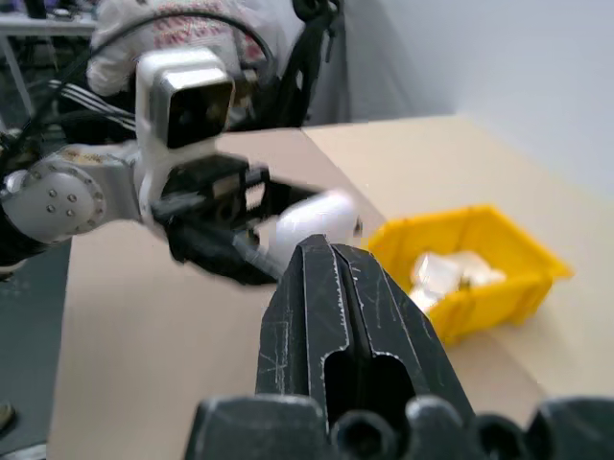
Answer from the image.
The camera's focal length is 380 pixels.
The image puts the point at (328,248) at a depth of 82mm.
The point at (538,264) is at a depth of 361mm.
The distance from the point at (538,264) to the point at (74,159) is 404mm.
